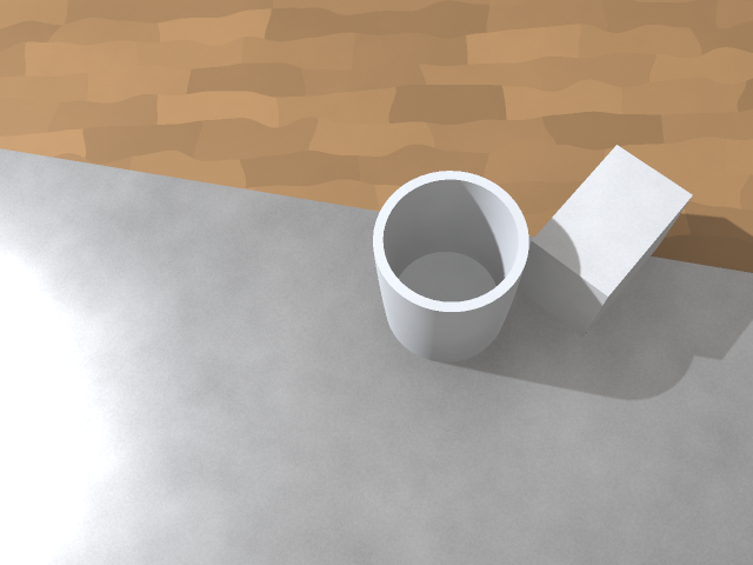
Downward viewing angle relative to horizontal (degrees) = 68
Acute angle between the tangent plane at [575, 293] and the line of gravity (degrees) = 0
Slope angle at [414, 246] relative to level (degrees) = 88
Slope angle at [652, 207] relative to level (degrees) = 0
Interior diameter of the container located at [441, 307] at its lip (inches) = 1.7
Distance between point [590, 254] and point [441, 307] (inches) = 2.3
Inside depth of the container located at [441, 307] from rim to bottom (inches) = 2.2
